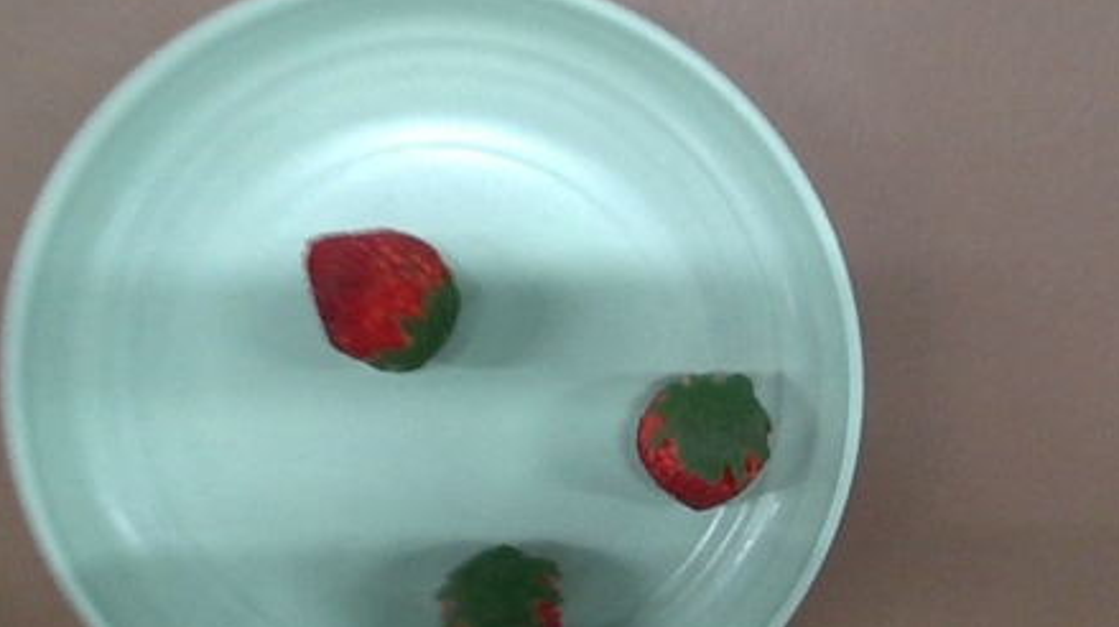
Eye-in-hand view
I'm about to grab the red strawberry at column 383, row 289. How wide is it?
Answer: approximately 0.031 meters
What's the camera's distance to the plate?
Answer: approximately 0.251 meters
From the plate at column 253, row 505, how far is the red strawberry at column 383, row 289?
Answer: approximately 0.074 meters
